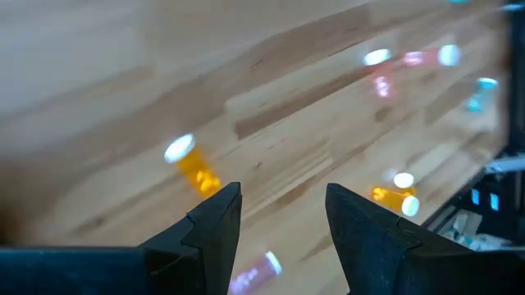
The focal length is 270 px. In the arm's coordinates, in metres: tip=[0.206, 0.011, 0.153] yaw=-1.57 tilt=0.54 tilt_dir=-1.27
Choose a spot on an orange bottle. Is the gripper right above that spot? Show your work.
Orange bottle: at (183, 154)
Spot straight below the gripper: (184, 139)
Offset right in the picture ~ -0.003 m
Offset up in the picture ~ -0.015 m
Picture right, in the arm's axes = (cos(yaw), sin(yaw)) = (cos(-1.57), sin(-1.57)) = (0.001, -1.000)
Picture up, in the arm's axes = (-sin(yaw), cos(yaw)) = (1.000, 0.001)
Move = offset right * picture right + offset up * picture up = -0.003 * (0.001, -1.000) + (-0.015) * (1.000, 0.001) = (-0.015, 0.003) m
Goal = tip + move = (0.206, 0.011) + (-0.015, 0.003) = (0.191, 0.014) m
Length of the move = sqrt((-0.015)**2 + 0.003**2) = 0.015 m
Lined up (within 0.02 m)? 0.015 < 0.02, so yes
